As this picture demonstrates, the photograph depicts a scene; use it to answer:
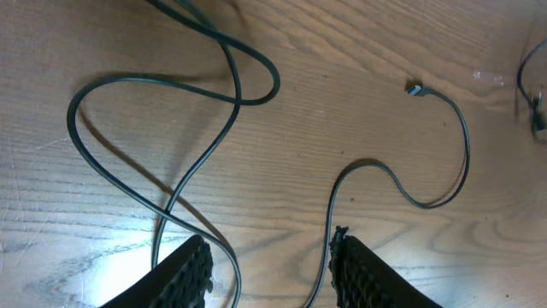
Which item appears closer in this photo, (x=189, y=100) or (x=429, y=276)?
(x=189, y=100)

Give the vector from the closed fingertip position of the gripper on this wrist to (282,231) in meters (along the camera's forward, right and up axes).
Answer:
(0.192, 0.008, -0.047)

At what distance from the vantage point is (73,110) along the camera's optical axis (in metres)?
0.196

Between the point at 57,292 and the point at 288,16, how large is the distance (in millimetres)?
298

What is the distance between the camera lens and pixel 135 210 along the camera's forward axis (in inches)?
8.77

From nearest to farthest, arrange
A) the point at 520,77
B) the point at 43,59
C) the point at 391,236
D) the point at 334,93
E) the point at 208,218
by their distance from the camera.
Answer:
the point at 43,59
the point at 208,218
the point at 334,93
the point at 391,236
the point at 520,77

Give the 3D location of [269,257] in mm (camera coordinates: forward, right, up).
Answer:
(284, -7, -106)

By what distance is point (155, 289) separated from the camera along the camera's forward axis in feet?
0.199

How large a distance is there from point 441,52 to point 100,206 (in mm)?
429

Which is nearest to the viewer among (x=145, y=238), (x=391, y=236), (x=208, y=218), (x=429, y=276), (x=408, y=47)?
(x=145, y=238)

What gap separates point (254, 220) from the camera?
272 mm

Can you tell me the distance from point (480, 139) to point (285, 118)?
35.3cm

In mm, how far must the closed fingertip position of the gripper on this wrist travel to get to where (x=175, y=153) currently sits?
163

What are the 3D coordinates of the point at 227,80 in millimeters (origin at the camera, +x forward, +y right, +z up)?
(245, -43, 64)

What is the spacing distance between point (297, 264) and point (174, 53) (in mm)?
240

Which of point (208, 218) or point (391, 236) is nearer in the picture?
point (208, 218)

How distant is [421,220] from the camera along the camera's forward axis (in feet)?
1.276

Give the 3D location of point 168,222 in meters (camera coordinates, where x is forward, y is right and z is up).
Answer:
(0.236, -0.091, -0.059)

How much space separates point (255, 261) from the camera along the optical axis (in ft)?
0.908

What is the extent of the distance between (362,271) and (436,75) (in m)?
0.377

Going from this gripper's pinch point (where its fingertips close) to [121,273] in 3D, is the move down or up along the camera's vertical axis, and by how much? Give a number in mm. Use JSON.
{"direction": "down", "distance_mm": 63}

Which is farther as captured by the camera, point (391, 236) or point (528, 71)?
point (528, 71)

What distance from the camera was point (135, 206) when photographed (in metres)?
0.222

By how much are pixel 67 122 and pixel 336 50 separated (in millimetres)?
249

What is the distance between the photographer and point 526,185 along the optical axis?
525 mm

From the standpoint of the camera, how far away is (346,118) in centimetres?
30.9

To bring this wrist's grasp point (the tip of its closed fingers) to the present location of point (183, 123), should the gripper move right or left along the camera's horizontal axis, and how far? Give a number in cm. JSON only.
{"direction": "left", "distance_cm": 7.7}
